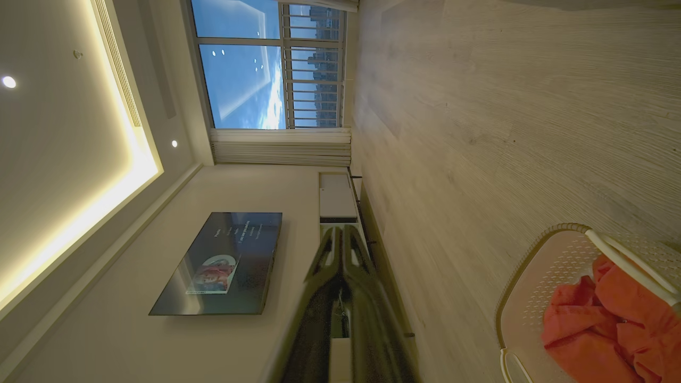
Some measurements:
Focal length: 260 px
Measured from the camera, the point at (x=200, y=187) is 10.8 ft away.
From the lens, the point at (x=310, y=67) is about 12.6 ft away.
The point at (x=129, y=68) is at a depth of 9.3 ft.
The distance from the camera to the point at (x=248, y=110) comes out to 13.3 ft.
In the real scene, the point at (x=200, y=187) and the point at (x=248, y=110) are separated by 4.8 ft, point to point.
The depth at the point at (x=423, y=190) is 4.2 ft.
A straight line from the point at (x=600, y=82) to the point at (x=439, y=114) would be 2.2 ft long.
